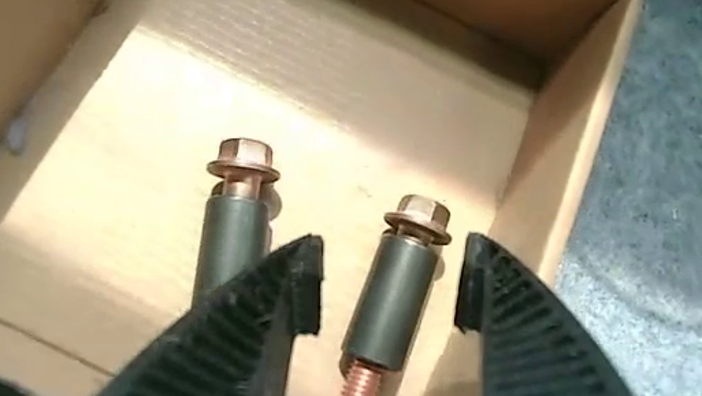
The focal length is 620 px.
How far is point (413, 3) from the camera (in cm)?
21.7
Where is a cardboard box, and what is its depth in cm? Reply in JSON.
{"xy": [357, 18], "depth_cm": 21.2}
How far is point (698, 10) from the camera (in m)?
0.238
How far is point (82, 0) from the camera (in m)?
0.186
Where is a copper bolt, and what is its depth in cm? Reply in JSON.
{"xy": [244, 163], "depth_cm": 17.1}
